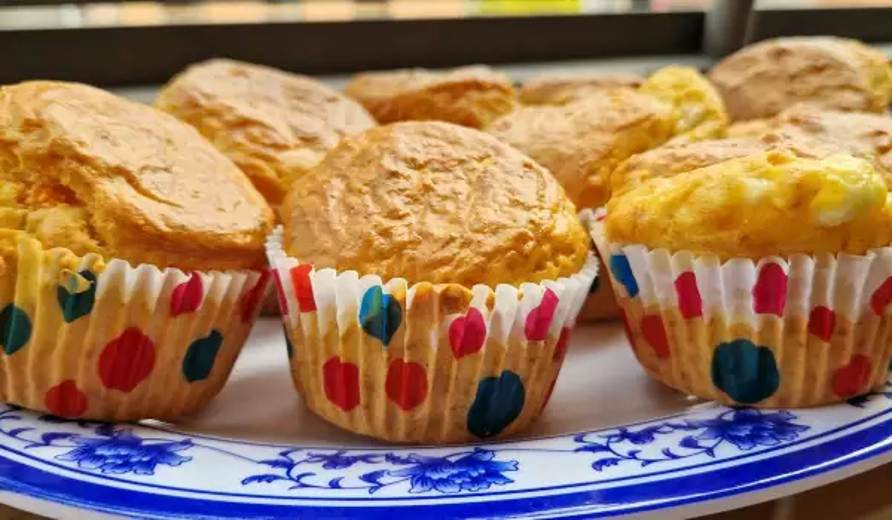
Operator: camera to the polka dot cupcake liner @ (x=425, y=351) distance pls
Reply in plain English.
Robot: Estimated at 11.1 in.
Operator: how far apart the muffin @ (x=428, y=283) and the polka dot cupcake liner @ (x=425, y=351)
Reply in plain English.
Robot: approx 0.5 in
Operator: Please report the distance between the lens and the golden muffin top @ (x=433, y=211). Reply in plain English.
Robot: Estimated at 11.5 in.
